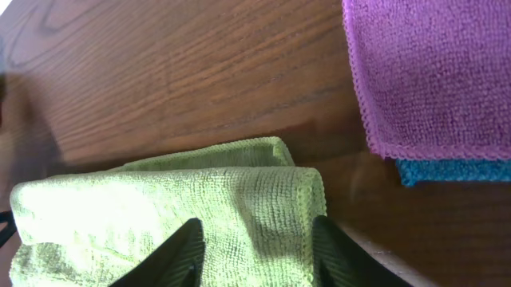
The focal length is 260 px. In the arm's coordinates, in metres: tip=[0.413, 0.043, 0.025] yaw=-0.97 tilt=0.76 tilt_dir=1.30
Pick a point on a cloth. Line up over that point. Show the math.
Cloth: at (97, 218)
Going straight down, the gripper lands at: (262, 233)
Error right in the image ≈ -0.142 m
Error up in the image ≈ -0.008 m (measured in the arm's xy plane; from this camera angle, the point appears above the landing spot)
Image right, in the arm's axes = (cos(yaw), sin(yaw)) = (cos(-0.97), sin(-0.97)) = (0.565, -0.825)
Image up, in the arm's axes = (-sin(yaw), cos(yaw)) = (0.825, 0.565)
Move = error right * image right + error up * image up = -0.142 * (0.565, -0.825) + (-0.008) * (0.825, 0.565) = (-0.087, 0.113) m
Goal = tip + move = (0.413, 0.043) + (-0.087, 0.113) = (0.326, 0.156) m
Length of the move = sqrt((-0.087)^2 + 0.113^2) = 0.143 m
Lined up already (within 0.02 m)? 0.143 >= 0.02, so no
